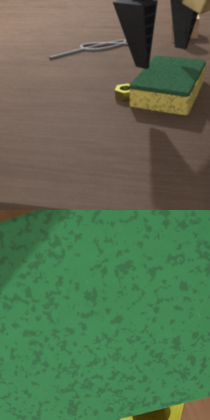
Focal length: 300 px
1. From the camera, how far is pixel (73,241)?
Somewhere near 8.6 cm.
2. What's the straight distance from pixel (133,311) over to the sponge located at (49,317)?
It comes to 2.6 cm.
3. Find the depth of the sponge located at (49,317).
9.2 cm or so.
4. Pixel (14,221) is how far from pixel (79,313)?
3.2 cm
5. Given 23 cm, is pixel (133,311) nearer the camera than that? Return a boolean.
True
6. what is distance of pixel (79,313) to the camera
About 9.3 cm from the camera.
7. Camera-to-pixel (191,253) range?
It's roughly 9.2 cm from the lens.
